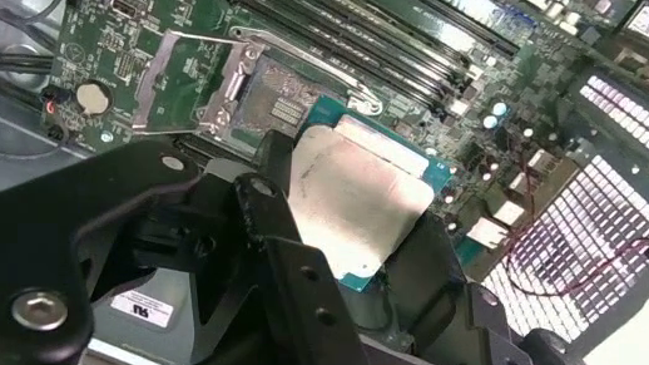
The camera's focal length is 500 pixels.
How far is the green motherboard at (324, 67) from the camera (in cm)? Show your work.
True span: about 32.3 cm
Opposite edges: (54, 67), (583, 67)
Apparent span = 583 - 54 = 529 px
Depth = focal length * true span / apparent span = 500 * 32.3 / 529 = 30.5 cm
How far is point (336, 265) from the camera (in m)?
0.16
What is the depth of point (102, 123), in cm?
32.7
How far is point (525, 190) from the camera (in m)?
0.32
